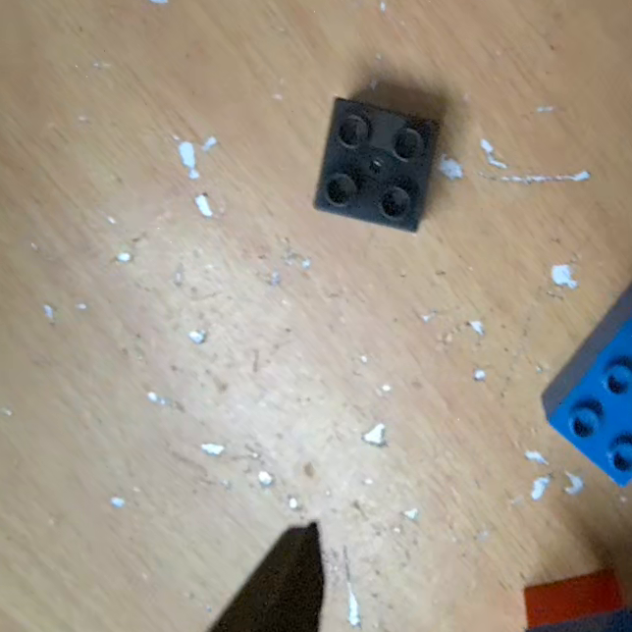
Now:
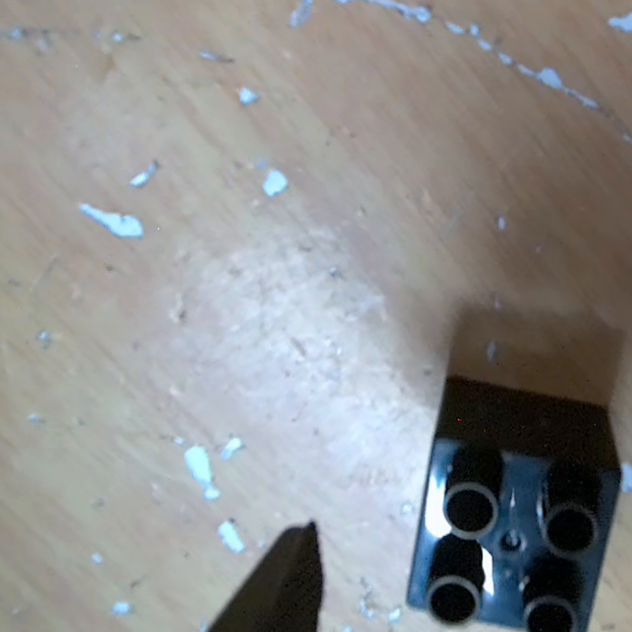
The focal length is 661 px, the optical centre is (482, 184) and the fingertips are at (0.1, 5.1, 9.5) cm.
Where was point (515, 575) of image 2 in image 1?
[378, 186]
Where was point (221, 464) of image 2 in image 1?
[202, 155]
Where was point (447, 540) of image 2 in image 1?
[336, 148]
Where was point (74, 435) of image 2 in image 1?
[107, 132]
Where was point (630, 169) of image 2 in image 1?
out of view
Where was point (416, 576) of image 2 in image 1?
[318, 183]
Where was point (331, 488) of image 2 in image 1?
[270, 172]
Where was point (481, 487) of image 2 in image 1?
[357, 117]
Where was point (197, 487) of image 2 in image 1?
[185, 170]
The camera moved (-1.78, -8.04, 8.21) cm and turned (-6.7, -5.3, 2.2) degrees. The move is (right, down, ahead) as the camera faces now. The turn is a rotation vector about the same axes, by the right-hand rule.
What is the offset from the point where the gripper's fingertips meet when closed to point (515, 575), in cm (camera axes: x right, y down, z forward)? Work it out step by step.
Same point in image 1: (378, 186)
Lens distortion: small
Without the rotation = (378, 186) rotated by (6.7, 5.3, -2.2) degrees = (438, 112)
Disparity in y = 112 - 575 = -463 px
Pixels from centre = 112 - 184 = -72 px
Depth = (focal length · move down - pixels from centre · move ahead) / disparity = (661 · (-8.04) - (-72) · 8.21) / (-463) = (-5314.44 - (-591.12)) / (-463) = -4723.32 / (-463) = 10.2 cm
Right of the camera ≈ 0.5 cm
Down from the camera ≈ 5.6 cm
From the fingertips = (right, down, depth) - fingertips = (0.5, 5.6, 10.2) - (0.1, 5.1, 9.5) = (0.4, 0.5, 0.7) cm
Would the fingertips close on that exact spot? yes
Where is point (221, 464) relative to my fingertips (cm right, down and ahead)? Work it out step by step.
Same point in image 1: (202, 155)
Lens distortion: small
Without the rotation = (202, 155) rotated by (6.7, 5.3, -2.2) degrees = (267, 89)
Disparity in y = 89 - 464 = -375 px
Pixels from centre = 89 - 184 = -95 px
Depth = (focal length · move down - pixels from centre · move ahead) / disparity = (661 · (-8.04) - (-95) · 8.21) / (-375) = (-5314.44 - (-779.95)) / (-375) = -4534.49 / (-375) = 12.1 cm
Right of the camera ≈ -4.8 cm
Down from the camera ≈ 4.8 cm
From the fingertips = (right, down, depth) - fingertips = (-4.8, 4.8, 12.1) - (0.1, 5.1, 9.5) = (-4.9, -0.3, 2.6) cm
Would the fingertips close on that exact spot? no
